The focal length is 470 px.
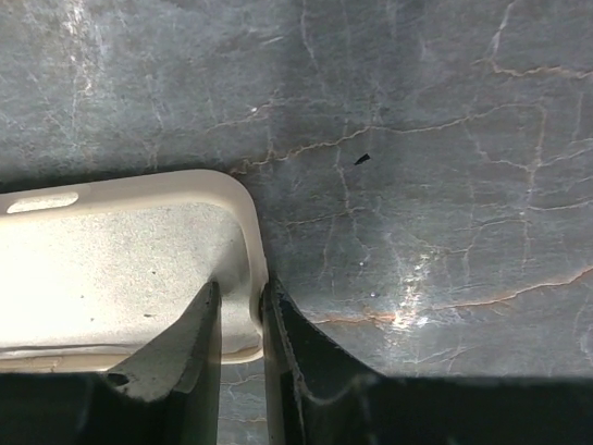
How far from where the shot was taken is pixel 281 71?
106 mm

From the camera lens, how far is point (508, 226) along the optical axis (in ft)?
0.450

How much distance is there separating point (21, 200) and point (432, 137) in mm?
105

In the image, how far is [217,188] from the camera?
4.58 inches

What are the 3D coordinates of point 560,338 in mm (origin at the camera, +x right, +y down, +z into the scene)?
(91, 41, 172)

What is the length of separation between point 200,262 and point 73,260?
3.8 centimetres

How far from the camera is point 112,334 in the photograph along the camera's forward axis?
160mm

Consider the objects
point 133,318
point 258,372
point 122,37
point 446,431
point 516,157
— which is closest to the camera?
point 446,431

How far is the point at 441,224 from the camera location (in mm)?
136

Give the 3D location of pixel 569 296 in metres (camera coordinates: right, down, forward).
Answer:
(0.085, 0.023, 0.157)

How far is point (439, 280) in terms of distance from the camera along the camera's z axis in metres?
0.151

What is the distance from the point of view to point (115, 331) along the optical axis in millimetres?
159

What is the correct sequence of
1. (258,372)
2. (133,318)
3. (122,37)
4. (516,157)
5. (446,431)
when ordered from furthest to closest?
(258,372)
(133,318)
(516,157)
(122,37)
(446,431)

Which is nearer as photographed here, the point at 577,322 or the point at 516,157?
the point at 516,157

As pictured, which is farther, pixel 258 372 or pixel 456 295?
pixel 258 372

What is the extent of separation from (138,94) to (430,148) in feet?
0.234

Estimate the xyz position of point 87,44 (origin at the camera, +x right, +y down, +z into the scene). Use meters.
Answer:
(-0.046, -0.039, 0.099)

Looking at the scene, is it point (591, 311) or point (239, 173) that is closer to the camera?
point (239, 173)

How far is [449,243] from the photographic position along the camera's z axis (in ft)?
0.462

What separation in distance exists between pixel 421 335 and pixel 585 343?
0.187 feet

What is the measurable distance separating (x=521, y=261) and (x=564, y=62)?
61 millimetres

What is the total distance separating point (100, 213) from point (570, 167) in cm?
11.8

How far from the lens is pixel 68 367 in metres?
0.167
